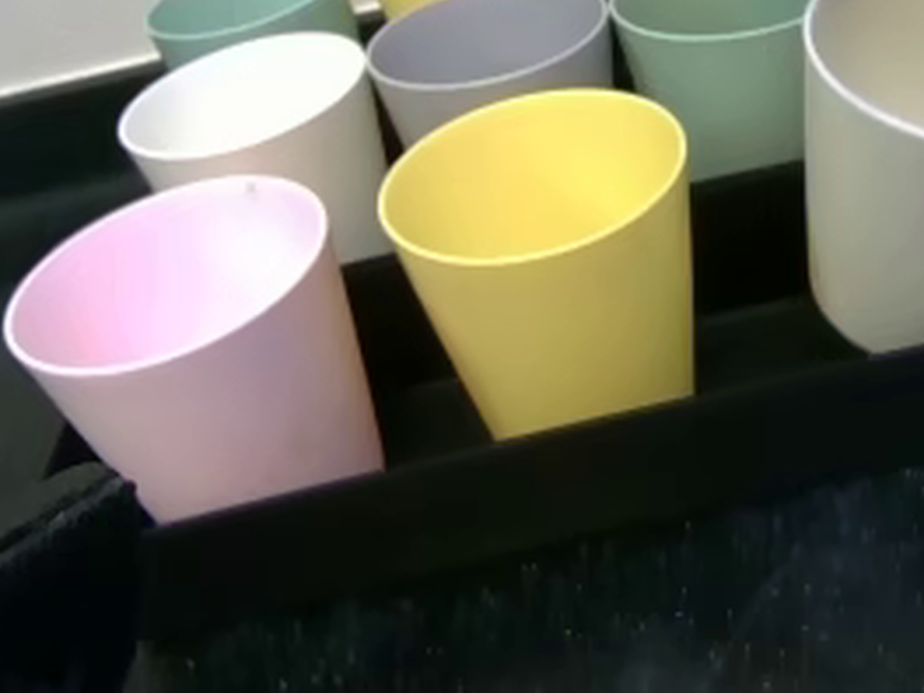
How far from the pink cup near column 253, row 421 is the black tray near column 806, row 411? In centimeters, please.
12.6
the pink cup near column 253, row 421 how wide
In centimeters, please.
6.6
